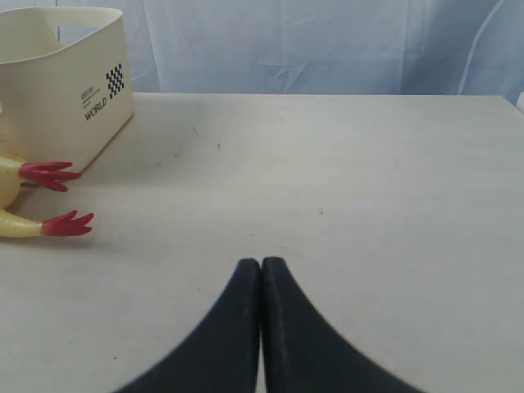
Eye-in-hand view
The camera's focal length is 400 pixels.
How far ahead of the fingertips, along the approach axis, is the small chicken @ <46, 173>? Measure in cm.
23.7
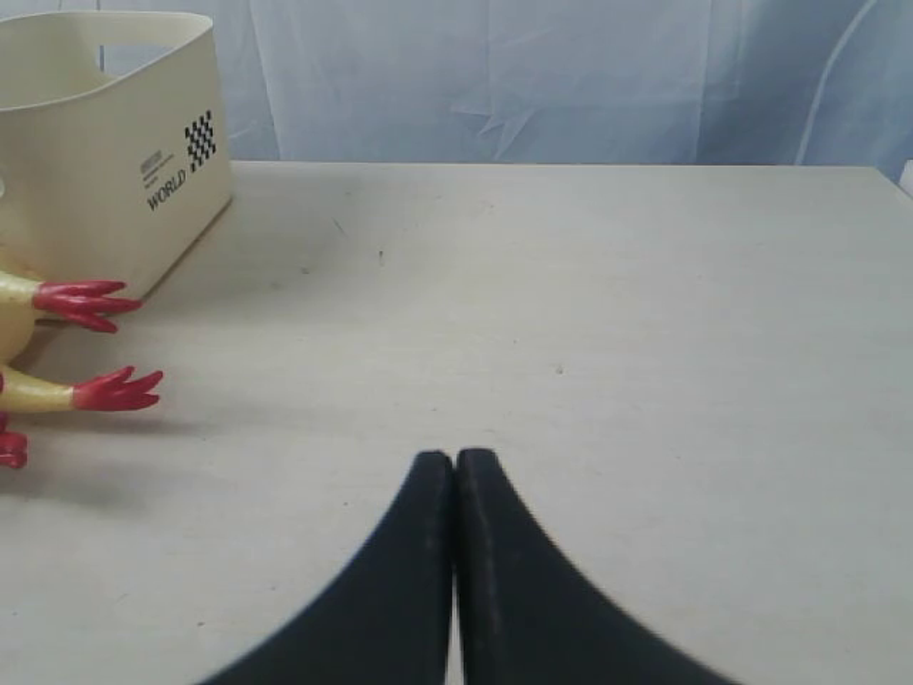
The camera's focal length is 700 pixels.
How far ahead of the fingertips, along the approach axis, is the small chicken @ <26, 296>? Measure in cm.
22.6
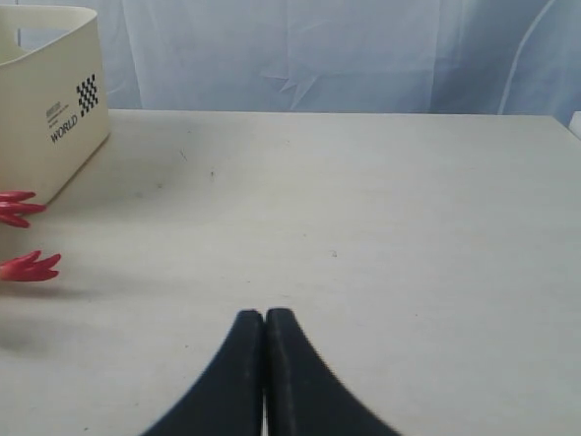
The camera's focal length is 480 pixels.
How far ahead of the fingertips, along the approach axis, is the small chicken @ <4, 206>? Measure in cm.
22.3
